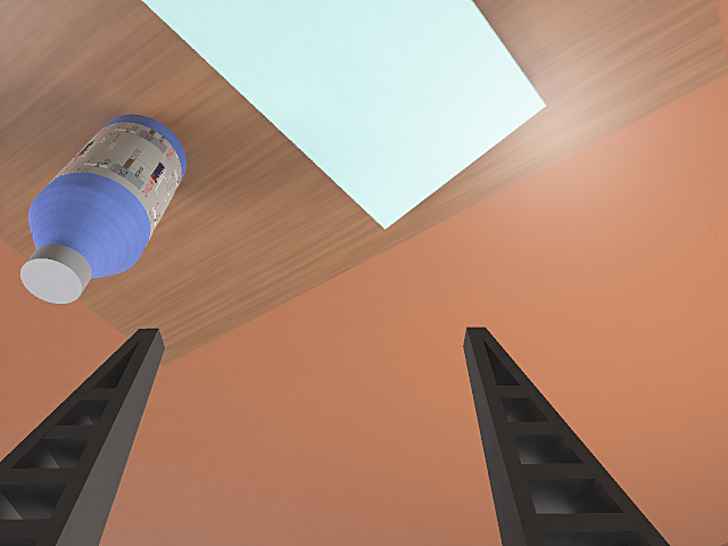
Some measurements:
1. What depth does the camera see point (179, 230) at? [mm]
435 mm.
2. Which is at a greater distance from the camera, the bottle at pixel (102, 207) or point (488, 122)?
Point (488, 122).
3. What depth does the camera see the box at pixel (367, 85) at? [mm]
344 mm.
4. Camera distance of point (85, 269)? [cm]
28.0 cm.
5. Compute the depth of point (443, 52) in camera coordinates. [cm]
33.3 cm.
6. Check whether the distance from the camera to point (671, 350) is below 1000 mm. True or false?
True.
